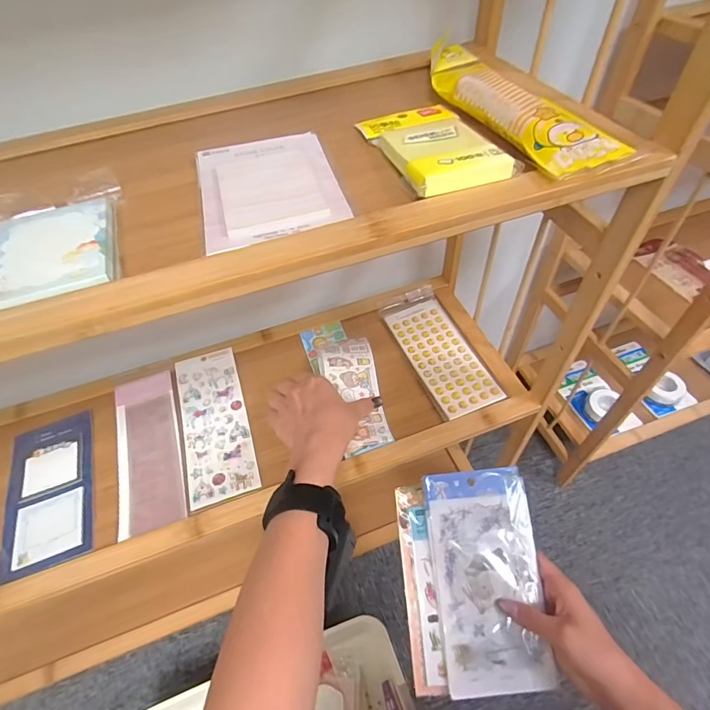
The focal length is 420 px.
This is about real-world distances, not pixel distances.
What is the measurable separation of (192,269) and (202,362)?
1.098 ft

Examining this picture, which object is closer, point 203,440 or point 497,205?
point 497,205

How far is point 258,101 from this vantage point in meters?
0.35

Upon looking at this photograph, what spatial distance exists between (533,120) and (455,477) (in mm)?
328

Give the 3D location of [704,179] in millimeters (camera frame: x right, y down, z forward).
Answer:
(323, -162, 391)

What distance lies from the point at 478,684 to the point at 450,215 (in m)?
0.42

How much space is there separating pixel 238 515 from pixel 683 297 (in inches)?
23.84

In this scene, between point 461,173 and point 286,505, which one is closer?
point 461,173

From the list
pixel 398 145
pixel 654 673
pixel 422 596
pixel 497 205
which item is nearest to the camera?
pixel 497 205

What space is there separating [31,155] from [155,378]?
0.26 metres

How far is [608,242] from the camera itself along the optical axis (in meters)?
0.30

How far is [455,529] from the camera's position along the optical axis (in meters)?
0.43

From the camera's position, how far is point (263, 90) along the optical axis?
0.36 metres

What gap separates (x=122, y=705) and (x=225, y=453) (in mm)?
487

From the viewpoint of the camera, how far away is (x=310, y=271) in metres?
0.21

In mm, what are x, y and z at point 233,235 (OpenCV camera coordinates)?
(-65, -64, 226)

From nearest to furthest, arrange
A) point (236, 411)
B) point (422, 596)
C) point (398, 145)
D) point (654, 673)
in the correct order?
point (398, 145) < point (422, 596) < point (236, 411) < point (654, 673)

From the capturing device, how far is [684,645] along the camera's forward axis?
625 mm

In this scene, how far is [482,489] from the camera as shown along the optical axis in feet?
1.45

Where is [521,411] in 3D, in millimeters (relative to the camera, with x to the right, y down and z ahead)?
(179, 61, 454)

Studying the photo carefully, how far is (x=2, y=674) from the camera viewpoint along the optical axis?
572 millimetres

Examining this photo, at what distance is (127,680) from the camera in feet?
2.09

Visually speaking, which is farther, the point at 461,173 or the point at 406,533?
the point at 406,533
